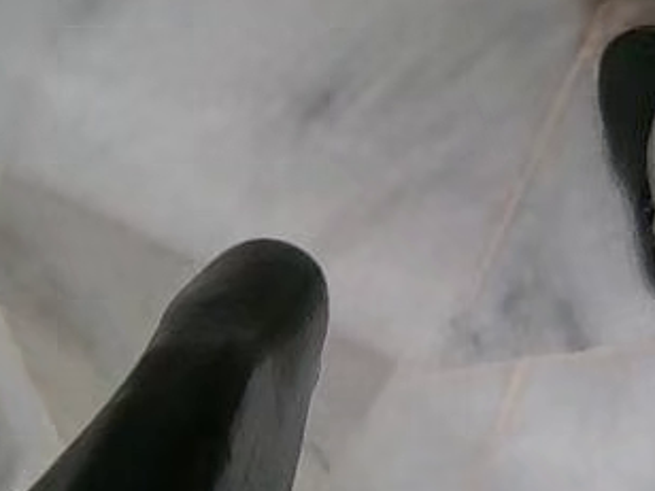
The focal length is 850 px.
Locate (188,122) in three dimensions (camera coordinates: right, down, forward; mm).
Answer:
(-97, -88, 634)

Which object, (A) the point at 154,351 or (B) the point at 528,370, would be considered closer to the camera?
(A) the point at 154,351

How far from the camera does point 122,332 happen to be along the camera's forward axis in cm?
68.8

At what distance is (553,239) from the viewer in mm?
580

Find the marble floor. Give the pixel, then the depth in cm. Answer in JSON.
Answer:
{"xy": [422, 181], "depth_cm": 59.7}

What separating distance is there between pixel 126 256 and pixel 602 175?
35.7 cm

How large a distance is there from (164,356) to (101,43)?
59.2 centimetres

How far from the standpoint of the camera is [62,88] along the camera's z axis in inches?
25.53

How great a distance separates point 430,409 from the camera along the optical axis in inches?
24.91

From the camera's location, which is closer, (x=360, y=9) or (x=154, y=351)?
(x=154, y=351)

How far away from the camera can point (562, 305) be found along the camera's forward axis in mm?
588

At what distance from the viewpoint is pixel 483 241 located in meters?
0.595

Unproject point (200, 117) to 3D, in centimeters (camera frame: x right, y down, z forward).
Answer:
(-8.7, -9.0, 63.1)

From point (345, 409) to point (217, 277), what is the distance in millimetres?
570

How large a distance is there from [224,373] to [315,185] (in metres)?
0.546

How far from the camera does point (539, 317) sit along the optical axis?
1.954ft

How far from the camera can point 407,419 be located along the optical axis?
0.641 m

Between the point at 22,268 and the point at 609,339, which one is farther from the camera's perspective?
the point at 22,268
